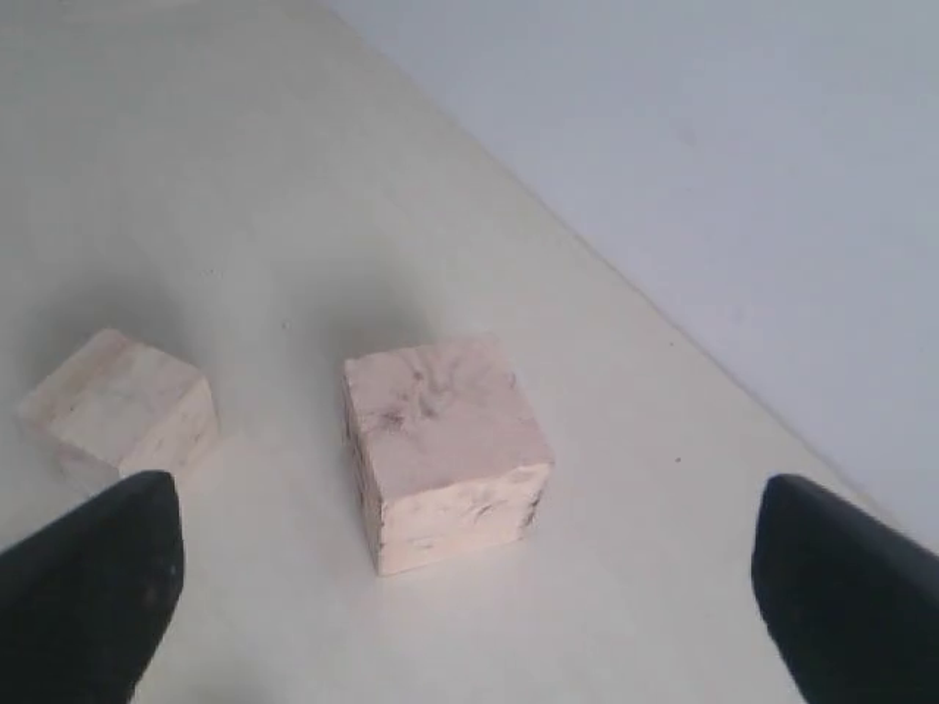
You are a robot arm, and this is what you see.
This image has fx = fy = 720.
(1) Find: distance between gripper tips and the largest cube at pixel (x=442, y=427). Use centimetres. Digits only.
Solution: 20
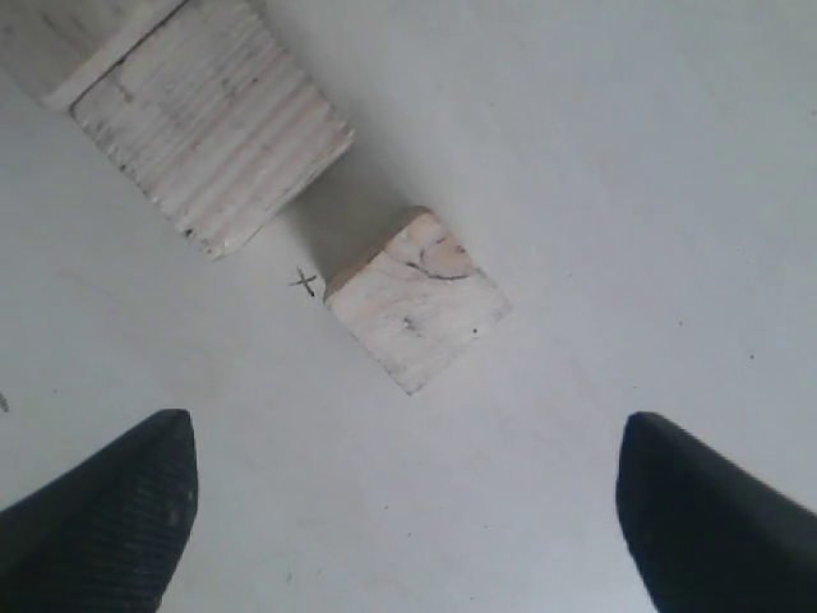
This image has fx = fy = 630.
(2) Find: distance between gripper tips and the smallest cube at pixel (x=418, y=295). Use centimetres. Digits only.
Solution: 6
